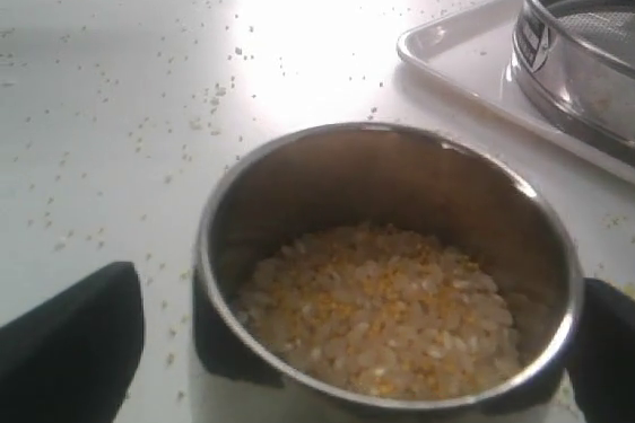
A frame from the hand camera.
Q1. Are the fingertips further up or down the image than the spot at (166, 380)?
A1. Up.

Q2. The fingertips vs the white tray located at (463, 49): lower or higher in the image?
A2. Lower.

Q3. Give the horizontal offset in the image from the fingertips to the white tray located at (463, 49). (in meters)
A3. 0.068 meters right.

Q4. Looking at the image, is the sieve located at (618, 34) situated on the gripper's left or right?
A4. Right.

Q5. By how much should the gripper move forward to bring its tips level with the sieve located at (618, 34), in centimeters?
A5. 28.6 centimeters.

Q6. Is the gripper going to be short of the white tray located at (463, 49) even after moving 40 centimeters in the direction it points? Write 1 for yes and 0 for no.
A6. 0

